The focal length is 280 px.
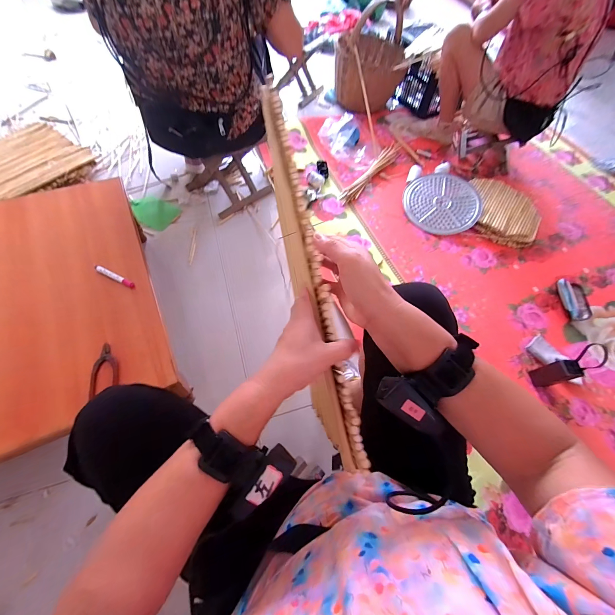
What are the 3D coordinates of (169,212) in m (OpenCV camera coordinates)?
(-0.562, -0.386, 1.145)

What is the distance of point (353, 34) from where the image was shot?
1.34m

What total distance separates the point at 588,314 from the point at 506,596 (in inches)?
46.60

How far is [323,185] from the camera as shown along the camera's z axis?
1.29 m

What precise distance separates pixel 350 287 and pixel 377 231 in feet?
3.20

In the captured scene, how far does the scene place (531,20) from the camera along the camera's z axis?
3.478 feet

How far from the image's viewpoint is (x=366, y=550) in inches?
9.61

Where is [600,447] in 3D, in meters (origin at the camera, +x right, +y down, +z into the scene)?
(0.876, 0.418, 0.841)

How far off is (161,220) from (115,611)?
1.16m

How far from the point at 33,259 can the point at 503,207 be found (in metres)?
1.67

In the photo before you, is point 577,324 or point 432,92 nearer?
point 577,324

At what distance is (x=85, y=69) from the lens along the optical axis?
1650 mm

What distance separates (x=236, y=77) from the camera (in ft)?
2.48

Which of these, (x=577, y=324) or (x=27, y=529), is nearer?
(x=27, y=529)

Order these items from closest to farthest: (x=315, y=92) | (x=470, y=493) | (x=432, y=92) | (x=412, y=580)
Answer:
(x=412, y=580) → (x=470, y=493) → (x=432, y=92) → (x=315, y=92)

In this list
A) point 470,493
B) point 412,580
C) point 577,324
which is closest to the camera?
point 412,580

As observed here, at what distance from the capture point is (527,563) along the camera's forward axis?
9.35 inches

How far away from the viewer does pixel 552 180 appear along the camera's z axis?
57.30 inches

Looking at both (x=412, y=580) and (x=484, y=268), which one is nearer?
(x=412, y=580)

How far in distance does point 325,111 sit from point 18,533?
2086mm

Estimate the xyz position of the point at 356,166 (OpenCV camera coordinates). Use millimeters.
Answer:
(242, -693, 1385)

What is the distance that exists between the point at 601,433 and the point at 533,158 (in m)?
1.43

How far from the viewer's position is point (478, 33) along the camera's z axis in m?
1.15
